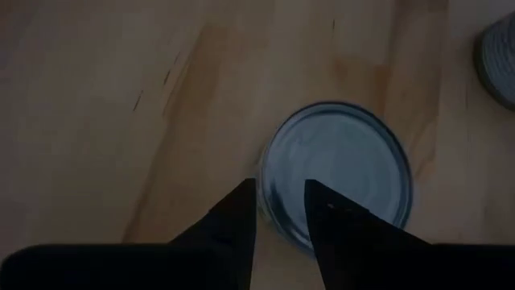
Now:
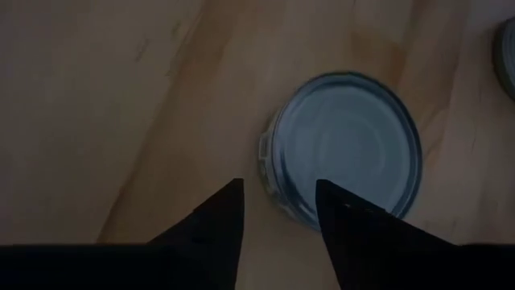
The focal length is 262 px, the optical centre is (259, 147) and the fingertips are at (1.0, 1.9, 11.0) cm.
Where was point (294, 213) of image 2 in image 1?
[287, 239]
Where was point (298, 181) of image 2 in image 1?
[289, 208]
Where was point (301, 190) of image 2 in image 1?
[292, 216]
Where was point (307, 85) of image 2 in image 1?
[294, 117]
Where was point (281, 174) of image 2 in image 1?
[272, 203]
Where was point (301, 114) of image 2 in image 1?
[290, 144]
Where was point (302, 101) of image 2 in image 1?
[290, 132]
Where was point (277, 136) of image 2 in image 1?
[267, 167]
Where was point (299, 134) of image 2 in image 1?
[290, 161]
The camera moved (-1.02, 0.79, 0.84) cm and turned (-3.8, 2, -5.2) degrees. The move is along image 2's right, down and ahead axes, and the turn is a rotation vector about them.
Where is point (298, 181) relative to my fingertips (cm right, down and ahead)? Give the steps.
Match in image 1: (289, 208)
Lens distortion: small
With the camera's turn undone = (289, 208) rotated by (3.8, -2, 5.2) degrees = (275, 192)
Shift in x = 275 - 298 = -23 px
Pixels from centre = 275 - 259 = 16 px
Depth = (focal length * move right - pixels from centre * move ahead) / shift = (262 * (-1.02) - 16 * 0.84) / (-23) = (-267.24 - 13.44) / (-23) = -280.68 / (-23) = 12.2 cm
Right of the camera = (x - centre x) * depth / focal length = (298 - 259) * 12.2 / 262 = 1.8 cm
Down from the camera = (y - centre y) * depth / focal length = (181 - 147) * 12.2 / 262 = 1.6 cm
Offset = (right, down, depth) - fingertips = (1.8, 1.6, 12.2) - (1.0, 1.9, 11.0) = (0.8, -0.3, 1.2) cm
If I closed now, would that point be between the fingertips? maybe
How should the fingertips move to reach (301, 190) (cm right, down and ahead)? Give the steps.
Match in image 1: (292, 216)
Lens distortion: small
With the camera's turn undone = (292, 216) rotated by (3.8, -2, 5.2) degrees = (277, 200)
Shift in x = 277 - 301 = -24 px
Pixels from centre = 277 - 259 = 18 px
Depth = (focal length * move right - pixels from centre * move ahead) / shift = (262 * (-1.02) - 18 * 0.84) / (-24) = (-267.24 - 15.12) / (-24) = -282.36 / (-24) = 11.8 cm
Right of the camera = (x - centre x) * depth / focal length = (301 - 259) * 11.8 / 262 = 1.9 cm
Down from the camera = (y - centre y) * depth / focal length = (190 - 147) * 11.8 / 262 = 1.9 cm
Offset = (right, down, depth) - fingertips = (1.9, 1.9, 11.8) - (1.0, 1.9, 11.0) = (0.9, 0.0, 0.8) cm
If I closed now, would that point be between the fingertips? maybe
